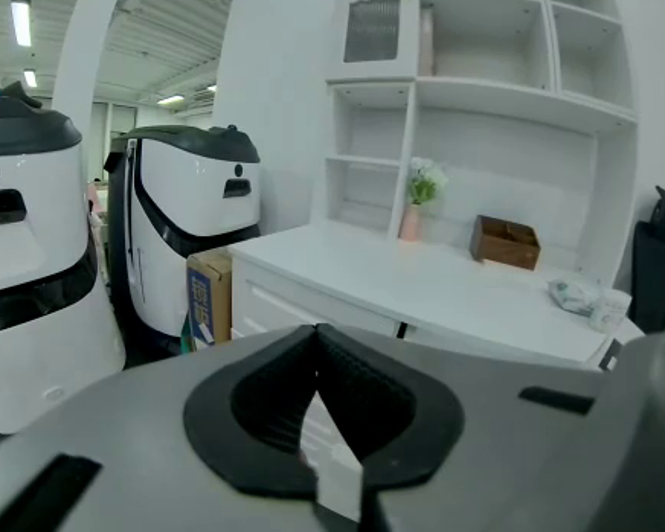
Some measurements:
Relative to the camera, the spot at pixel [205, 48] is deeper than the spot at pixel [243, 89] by 86.7cm.
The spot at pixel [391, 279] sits 47.0cm from the camera.
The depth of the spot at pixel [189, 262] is 57.1cm.
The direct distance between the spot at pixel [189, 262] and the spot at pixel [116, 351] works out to 44.4cm.
